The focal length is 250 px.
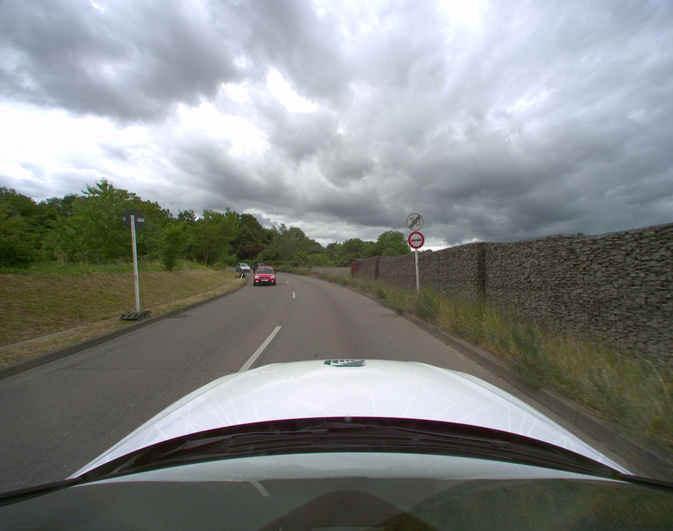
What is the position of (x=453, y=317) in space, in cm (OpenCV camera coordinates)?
(239, 112, 534)

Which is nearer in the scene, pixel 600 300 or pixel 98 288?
pixel 600 300

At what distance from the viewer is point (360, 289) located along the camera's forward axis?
14.4m

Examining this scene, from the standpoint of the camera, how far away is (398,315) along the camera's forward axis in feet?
25.2

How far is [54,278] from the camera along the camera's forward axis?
7844 mm

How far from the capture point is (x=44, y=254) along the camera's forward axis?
326 inches

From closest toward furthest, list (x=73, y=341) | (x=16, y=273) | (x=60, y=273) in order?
(x=73, y=341) < (x=16, y=273) < (x=60, y=273)

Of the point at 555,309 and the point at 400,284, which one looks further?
the point at 400,284

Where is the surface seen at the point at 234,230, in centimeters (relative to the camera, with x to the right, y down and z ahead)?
(-1346, -413, 3161)

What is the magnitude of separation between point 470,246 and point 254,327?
618 cm

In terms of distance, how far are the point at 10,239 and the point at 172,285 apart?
5821 mm

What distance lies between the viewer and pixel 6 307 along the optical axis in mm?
5842

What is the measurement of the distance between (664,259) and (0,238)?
14.8m

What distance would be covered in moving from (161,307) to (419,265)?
9.76 meters

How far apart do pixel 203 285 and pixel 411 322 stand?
45.2 feet

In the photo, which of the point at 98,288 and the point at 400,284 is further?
the point at 400,284

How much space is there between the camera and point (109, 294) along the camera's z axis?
8632mm

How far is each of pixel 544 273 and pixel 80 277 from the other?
13.4 meters

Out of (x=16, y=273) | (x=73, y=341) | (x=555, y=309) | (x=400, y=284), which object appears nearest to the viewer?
(x=555, y=309)

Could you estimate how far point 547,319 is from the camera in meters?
4.05

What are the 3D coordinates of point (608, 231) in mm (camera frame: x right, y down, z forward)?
(3837, -453, 3608)

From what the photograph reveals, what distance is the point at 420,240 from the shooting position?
8.58 meters

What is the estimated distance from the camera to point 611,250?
3.55m
